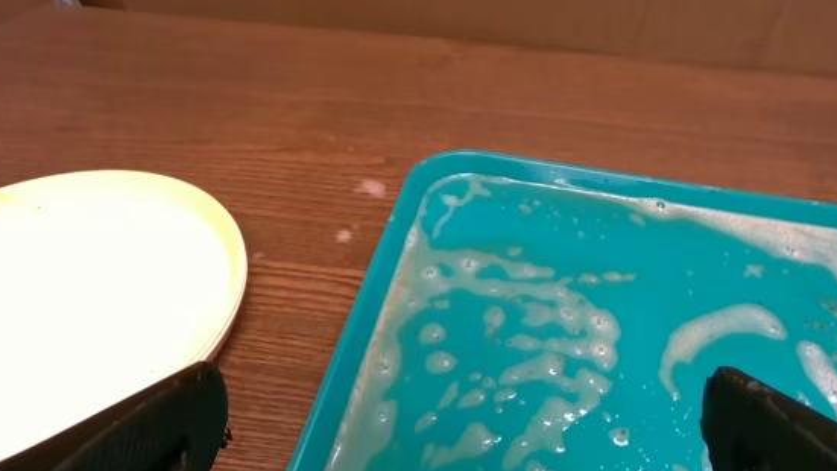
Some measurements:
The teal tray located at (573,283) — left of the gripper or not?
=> No.
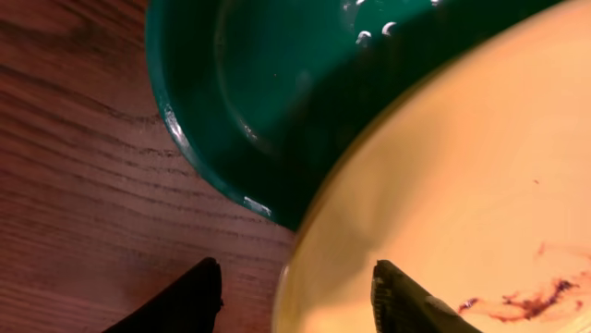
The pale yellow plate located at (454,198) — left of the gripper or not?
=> No.
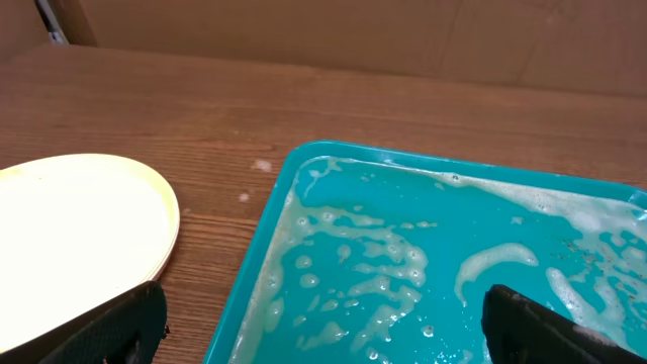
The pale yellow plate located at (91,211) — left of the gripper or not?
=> Yes.
